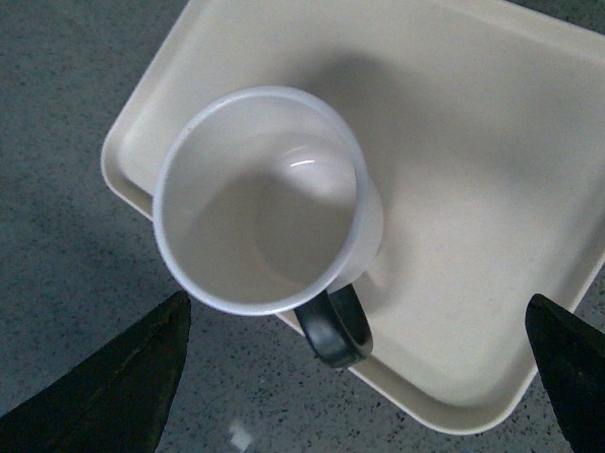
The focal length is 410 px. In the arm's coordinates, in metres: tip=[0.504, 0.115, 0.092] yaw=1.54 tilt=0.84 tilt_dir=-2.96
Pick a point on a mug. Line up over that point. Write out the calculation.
Mug: pixel (269, 219)
Spot straight below the gripper: (392, 320)
Error right in the picture ≈ -0.072 m
Error up in the picture ≈ 0.059 m
Picture right, in the arm's axes = (cos(yaw), sin(yaw)) = (cos(1.54), sin(1.54)) = (0.031, 1.000)
Picture up, in the arm's axes = (-sin(yaw), cos(yaw)) = (-1.000, 0.031)
Move = error right × picture right + error up × picture up = -0.072 × (0.031, 1.000) + 0.059 × (-1.000, 0.031) = (-0.061, -0.070) m
Goal = tip + move = (0.504, 0.115) + (-0.061, -0.070) = (0.443, 0.045) m
Distance to move = √((-0.061)² + (-0.070)²) = 0.093 m
Lined up to begin with (within 0.02 m)? 0.093 ≥ 0.02, so no
